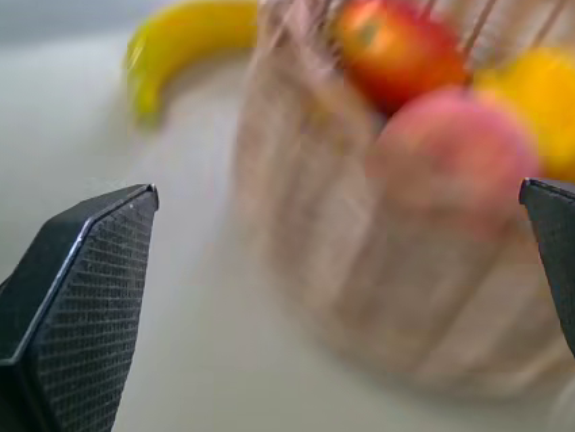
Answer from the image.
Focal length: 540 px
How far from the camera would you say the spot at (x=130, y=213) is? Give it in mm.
That's 88 mm.
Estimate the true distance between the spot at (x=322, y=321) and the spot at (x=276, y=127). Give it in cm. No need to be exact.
Best guess: 8 cm.
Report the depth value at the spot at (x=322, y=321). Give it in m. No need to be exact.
I'd say 0.22 m.
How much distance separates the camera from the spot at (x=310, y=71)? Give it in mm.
Close to 171 mm.
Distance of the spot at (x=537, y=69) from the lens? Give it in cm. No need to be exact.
It's about 25 cm away.
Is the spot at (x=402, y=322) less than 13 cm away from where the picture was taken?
No
